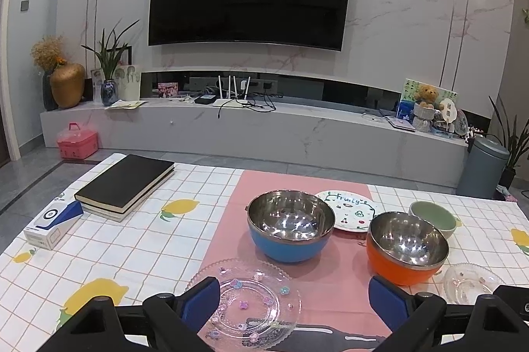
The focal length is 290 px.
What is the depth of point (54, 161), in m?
1.557
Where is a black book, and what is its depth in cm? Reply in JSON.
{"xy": [117, 188], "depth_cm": 51.8}
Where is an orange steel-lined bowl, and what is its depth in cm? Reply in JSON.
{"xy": [407, 249], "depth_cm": 43.6}
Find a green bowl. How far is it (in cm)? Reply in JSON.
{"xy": [428, 211], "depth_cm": 53.8}
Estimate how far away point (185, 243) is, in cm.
45.2
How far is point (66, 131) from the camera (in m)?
1.525
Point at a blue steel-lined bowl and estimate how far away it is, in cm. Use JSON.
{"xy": [291, 225], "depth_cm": 45.9}
